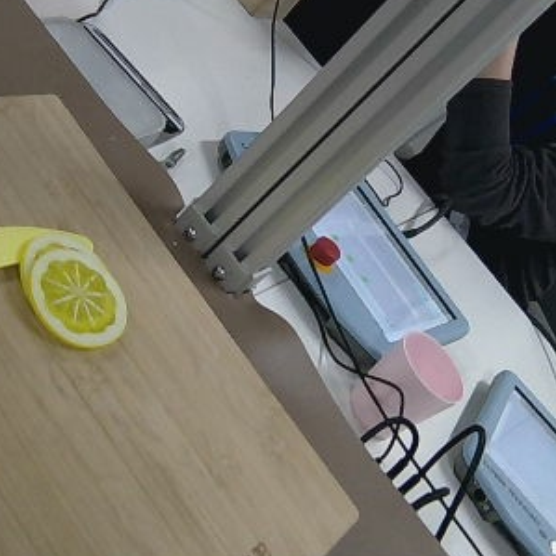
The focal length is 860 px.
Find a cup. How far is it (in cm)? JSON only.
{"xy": [415, 365], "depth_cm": 75.4}
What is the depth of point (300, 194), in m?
0.538
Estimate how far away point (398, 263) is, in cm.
97.0
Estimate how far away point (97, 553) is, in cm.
37.2
